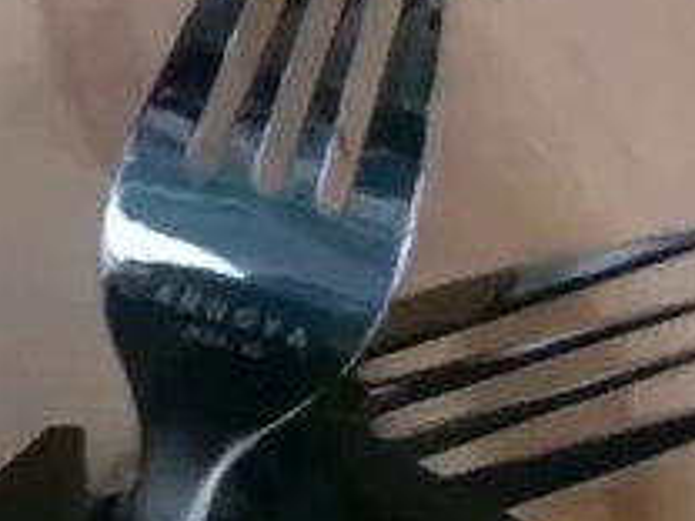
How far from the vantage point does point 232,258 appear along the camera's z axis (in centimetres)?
9.2

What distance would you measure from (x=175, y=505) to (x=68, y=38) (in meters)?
0.057

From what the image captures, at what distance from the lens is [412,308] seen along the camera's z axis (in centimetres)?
11.7

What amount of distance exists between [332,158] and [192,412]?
0.025 metres

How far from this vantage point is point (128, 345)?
9.3 centimetres

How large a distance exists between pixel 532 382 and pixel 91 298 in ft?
0.155

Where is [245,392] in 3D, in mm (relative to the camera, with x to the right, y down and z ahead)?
(-9, 11, 93)

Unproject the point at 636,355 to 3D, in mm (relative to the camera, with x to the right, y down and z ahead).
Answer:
(29, 10, 121)

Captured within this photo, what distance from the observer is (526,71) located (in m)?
0.124

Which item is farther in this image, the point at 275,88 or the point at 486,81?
the point at 486,81

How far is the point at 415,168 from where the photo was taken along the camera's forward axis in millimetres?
98

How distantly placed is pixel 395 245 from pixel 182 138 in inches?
0.81

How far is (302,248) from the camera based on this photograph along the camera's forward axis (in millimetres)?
93

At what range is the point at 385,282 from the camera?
0.310ft

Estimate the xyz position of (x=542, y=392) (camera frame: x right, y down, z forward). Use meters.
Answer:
(0.020, 0.014, 0.119)

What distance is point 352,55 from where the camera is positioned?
0.331 feet

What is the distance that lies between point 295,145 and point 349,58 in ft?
0.034

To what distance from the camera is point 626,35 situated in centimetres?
12.5

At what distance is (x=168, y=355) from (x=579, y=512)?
0.162 feet
